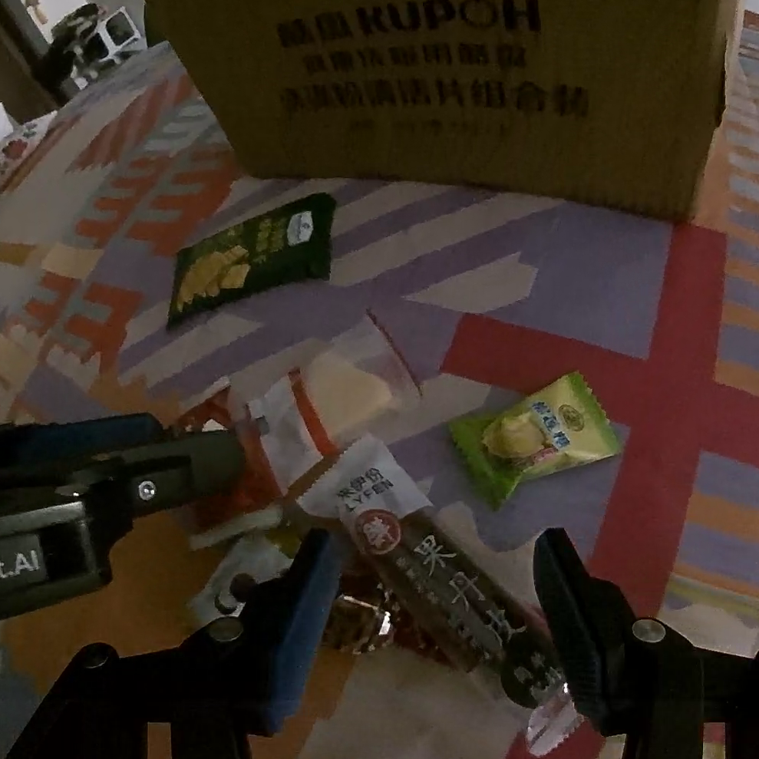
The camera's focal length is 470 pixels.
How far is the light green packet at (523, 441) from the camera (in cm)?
14.8
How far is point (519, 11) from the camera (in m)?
0.106
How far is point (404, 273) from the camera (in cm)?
18.3
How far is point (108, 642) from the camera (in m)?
0.143
